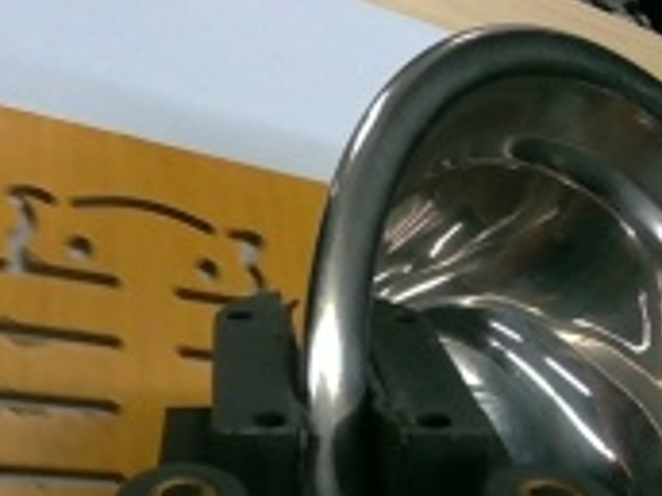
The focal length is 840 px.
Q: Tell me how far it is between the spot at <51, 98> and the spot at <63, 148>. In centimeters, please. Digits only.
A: 1.9
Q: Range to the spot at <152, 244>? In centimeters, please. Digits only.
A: 19.3
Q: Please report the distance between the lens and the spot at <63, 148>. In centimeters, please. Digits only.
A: 19.4
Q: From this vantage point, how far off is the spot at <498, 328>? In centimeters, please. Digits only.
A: 16.5
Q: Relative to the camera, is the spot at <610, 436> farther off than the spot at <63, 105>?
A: no
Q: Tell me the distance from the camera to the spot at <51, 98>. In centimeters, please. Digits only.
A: 20.6
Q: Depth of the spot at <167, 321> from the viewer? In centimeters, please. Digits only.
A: 18.4
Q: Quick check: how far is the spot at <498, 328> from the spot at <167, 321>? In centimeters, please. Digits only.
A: 7.1
